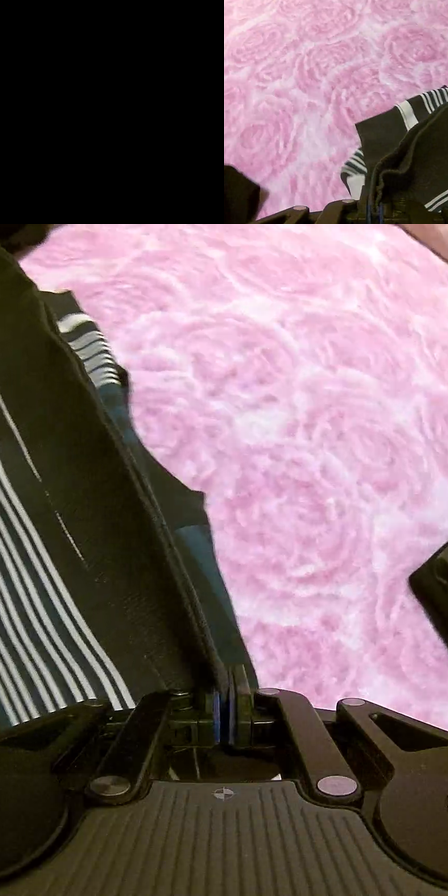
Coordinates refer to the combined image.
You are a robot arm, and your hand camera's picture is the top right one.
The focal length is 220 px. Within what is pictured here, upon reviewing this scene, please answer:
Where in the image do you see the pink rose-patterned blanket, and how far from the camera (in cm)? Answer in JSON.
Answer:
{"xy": [308, 45], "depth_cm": 37.1}

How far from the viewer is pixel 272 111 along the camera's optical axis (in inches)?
12.63

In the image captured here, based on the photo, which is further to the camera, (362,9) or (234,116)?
(362,9)

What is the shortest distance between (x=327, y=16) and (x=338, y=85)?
6.59 inches

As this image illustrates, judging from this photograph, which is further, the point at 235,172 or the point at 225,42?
the point at 225,42

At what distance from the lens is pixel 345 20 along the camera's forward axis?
0.389m

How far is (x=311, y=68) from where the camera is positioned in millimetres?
345

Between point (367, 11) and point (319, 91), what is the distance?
195mm

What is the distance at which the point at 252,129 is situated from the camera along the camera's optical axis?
0.314m

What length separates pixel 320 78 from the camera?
1.094 ft

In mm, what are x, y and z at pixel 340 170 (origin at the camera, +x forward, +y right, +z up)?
(263, 5, -70)

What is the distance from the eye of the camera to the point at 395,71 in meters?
0.318

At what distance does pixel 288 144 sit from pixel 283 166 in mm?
29

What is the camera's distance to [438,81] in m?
0.298

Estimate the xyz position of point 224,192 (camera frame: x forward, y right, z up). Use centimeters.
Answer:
(24.8, -14.7, -9.5)

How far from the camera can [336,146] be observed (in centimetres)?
27.8

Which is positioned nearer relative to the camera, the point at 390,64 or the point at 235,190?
the point at 235,190

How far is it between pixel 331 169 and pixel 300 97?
0.382ft
